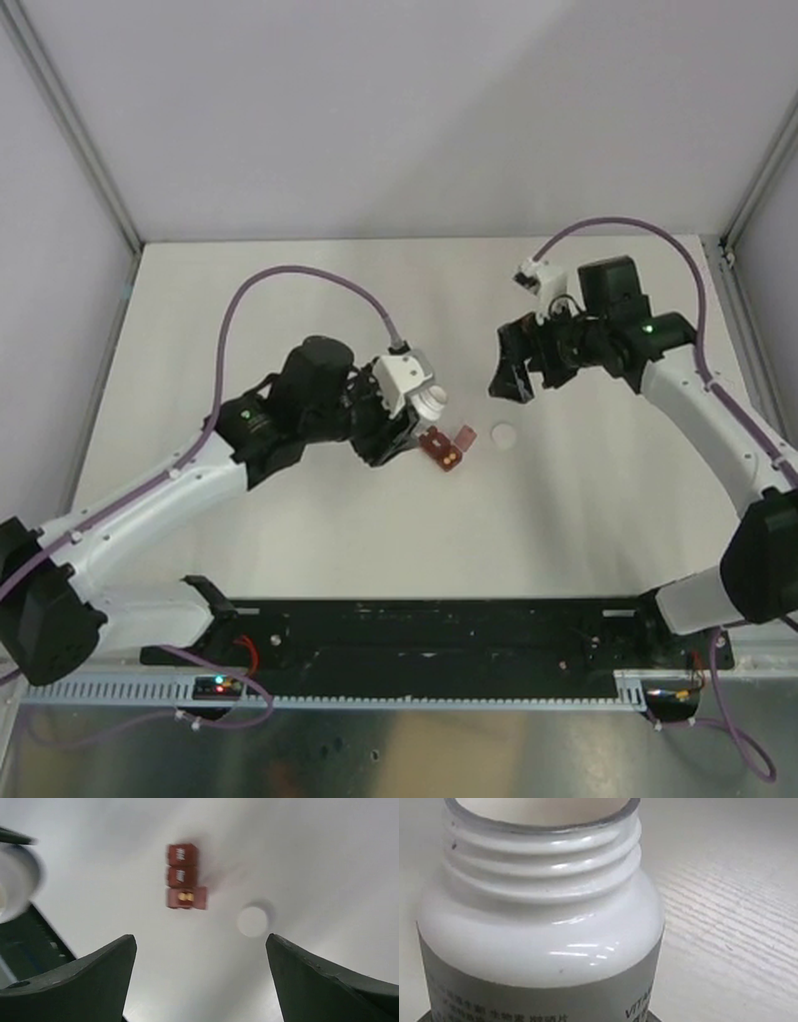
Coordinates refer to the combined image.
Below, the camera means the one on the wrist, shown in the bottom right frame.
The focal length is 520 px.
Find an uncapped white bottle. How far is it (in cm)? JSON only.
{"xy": [540, 941], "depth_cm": 9.3}
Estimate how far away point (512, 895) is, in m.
0.09
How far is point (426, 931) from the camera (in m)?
0.10
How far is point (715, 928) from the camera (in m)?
0.33
